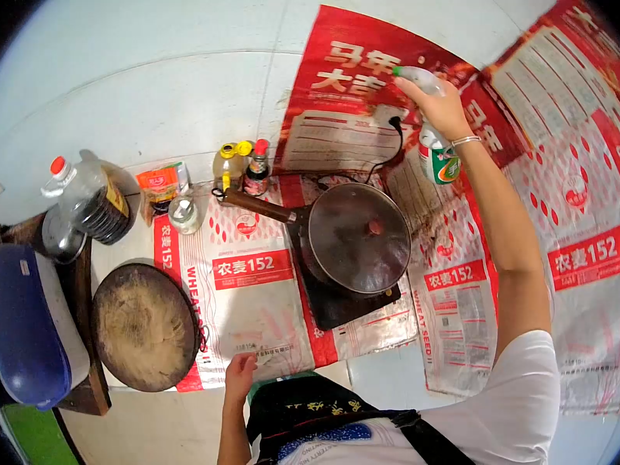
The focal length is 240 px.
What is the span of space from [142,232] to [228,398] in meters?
0.527

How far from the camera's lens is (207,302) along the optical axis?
58.4 cm

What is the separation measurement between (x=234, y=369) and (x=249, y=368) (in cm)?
3.1

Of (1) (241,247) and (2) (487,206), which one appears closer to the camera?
(2) (487,206)

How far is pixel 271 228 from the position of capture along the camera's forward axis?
27.52 inches

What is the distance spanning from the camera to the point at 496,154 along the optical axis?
1.290 feet

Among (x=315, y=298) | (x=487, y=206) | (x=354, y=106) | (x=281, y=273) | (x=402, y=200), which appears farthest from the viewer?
(x=402, y=200)

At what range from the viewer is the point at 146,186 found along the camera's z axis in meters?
0.533

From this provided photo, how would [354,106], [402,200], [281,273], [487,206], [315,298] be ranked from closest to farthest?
[487,206] → [354,106] → [315,298] → [281,273] → [402,200]

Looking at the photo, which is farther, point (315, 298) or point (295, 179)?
point (295, 179)

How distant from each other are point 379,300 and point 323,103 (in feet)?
1.793

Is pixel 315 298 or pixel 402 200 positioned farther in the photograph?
pixel 402 200

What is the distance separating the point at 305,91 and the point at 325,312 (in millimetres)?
543

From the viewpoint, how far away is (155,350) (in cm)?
46.9

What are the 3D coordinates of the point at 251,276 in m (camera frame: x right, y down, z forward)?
(-0.162, 0.120, 0.639)

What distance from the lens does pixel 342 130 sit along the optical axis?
1.916 feet

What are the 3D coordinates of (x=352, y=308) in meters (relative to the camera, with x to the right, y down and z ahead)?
(0.116, 0.207, 0.623)

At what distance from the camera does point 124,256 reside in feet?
1.827

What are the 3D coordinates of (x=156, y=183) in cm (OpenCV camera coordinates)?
(-41.8, -13.9, 54.6)

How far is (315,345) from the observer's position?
620 mm

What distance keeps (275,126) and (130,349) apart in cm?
69.2

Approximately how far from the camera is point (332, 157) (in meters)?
0.720

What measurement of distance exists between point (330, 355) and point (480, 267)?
1.550ft
